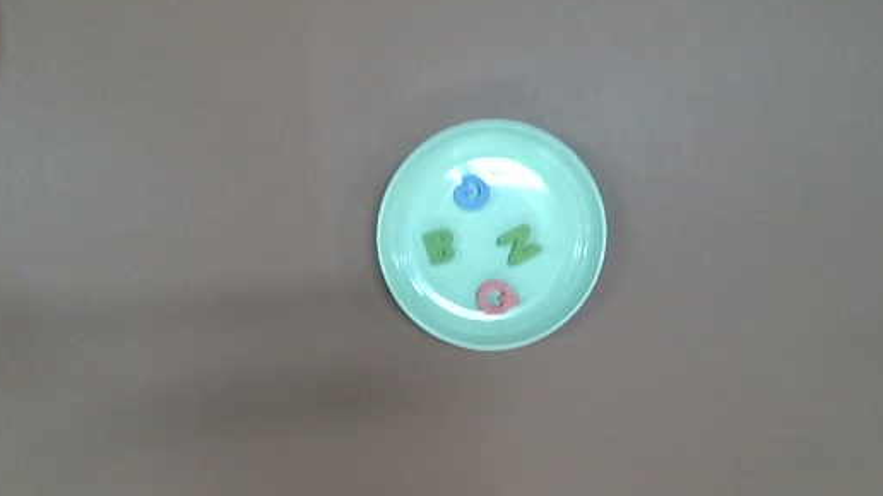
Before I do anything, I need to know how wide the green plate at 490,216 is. About 7.8 inches, judging by the image.
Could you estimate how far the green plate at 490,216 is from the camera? The camera is 23.3 inches from the green plate at 490,216.
